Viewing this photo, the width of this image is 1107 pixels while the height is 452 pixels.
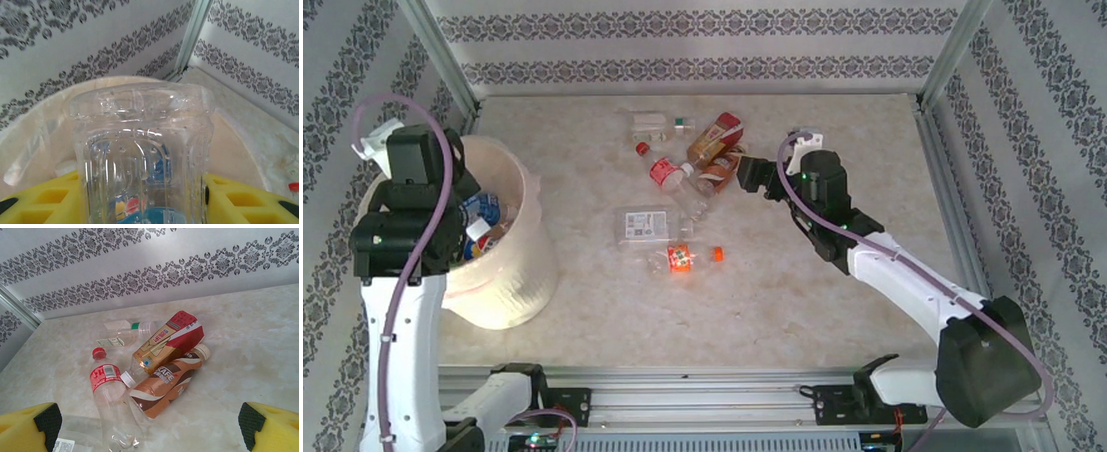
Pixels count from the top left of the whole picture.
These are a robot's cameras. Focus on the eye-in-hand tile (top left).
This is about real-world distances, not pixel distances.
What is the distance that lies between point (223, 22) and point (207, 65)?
0.509ft

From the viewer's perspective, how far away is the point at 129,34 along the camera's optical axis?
38.4 cm

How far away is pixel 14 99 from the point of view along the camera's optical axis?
0.891 ft

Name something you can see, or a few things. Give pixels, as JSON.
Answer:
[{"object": "clear bottle", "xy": [140, 135]}]

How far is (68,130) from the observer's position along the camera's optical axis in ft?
0.817

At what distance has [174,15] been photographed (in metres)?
0.478

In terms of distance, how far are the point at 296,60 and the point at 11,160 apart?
2.082 ft

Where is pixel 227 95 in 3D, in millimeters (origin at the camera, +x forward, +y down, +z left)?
(636, -63, -281)

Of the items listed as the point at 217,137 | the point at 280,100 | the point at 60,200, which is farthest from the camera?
the point at 280,100

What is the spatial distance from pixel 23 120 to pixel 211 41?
0.590 meters

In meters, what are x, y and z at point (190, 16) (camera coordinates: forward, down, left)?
(0.550, -0.294, -0.134)

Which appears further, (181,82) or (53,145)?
(181,82)

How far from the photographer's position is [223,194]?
7.0 cm

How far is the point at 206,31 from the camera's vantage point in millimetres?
593

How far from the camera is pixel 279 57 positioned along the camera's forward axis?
1.635ft

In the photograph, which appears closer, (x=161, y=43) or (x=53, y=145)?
(x=53, y=145)

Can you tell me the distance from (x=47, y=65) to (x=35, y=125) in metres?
0.120

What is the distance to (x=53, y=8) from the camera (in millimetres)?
234
